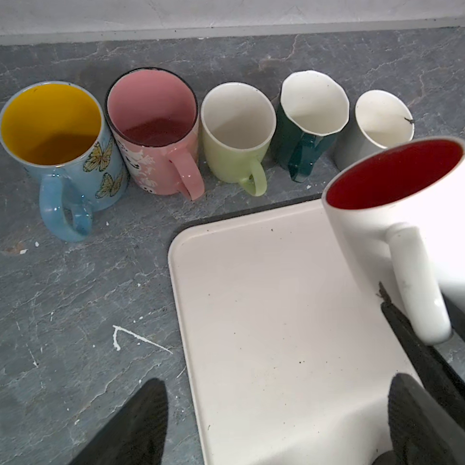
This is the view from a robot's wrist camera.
What advance is still needed to bring the fingertips level with the pale green mug at pixel (237, 110)?
0.331 meters
To get the tool pointing straight at the white mug at pixel (403, 204), which way do I go and by how much?
0.051 meters to the right and 0.032 meters up
Before grasping the blue butterfly mug at pixel (54, 134), what lateral and vertical alignment move is needed?
0.232 meters to the left and 0.007 meters up
In the tool frame, what is the left/right and up/down move toward the pale green mug at pixel (237, 110)?
0.050 meters to the left and 0.018 meters up
The pink mug at pixel (150, 105) sideways from the fingers: how far?
0.142 meters to the left
Suppose you drive the end effector forward by 0.51 meters. Would you still come up short of the blue butterfly mug at pixel (54, 134)?
No
From where this photo was taken, how far away is the pink mug at pixel (150, 105)?
0.357 meters
